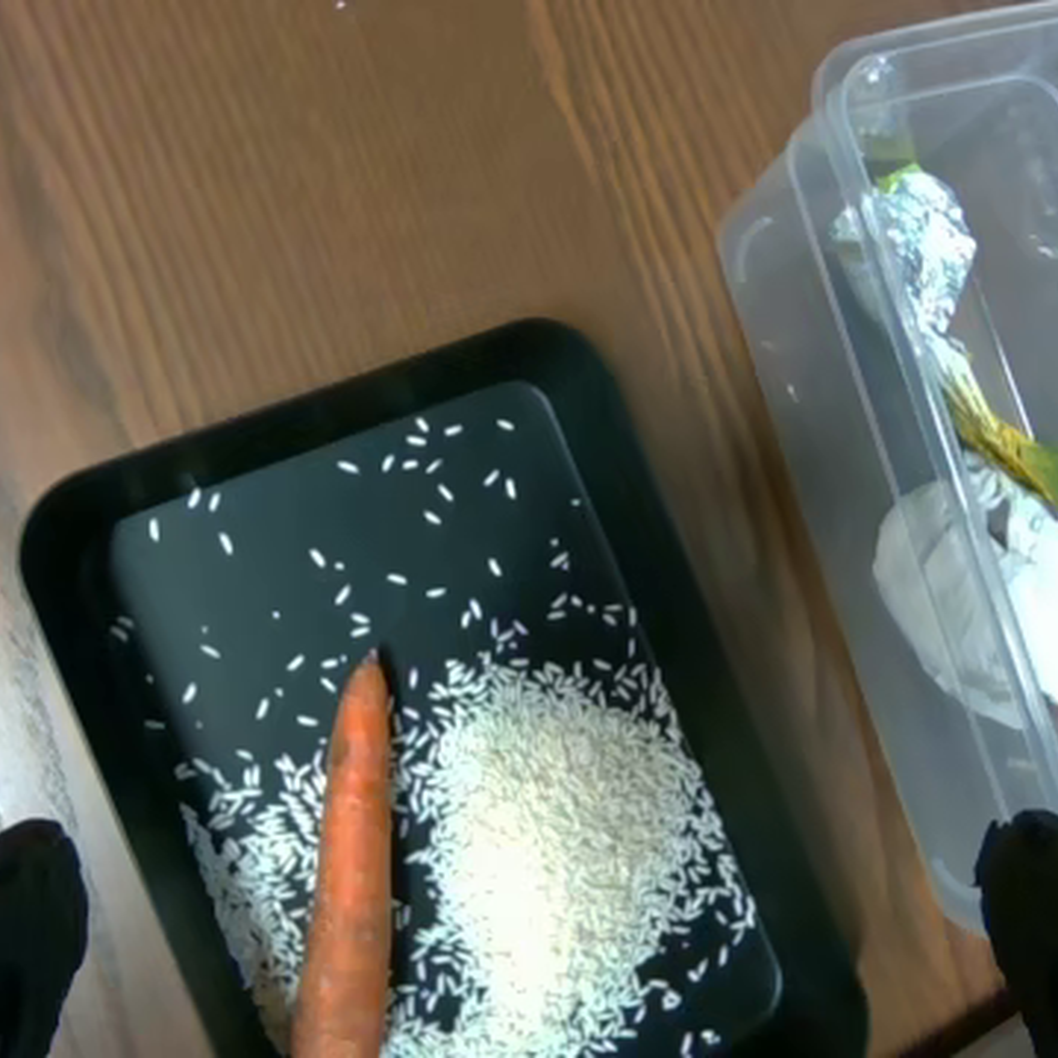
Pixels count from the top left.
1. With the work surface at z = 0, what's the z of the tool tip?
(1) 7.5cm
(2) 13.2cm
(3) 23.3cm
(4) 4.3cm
3
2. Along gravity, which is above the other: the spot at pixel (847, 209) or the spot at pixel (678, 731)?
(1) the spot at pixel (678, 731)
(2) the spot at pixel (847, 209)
2
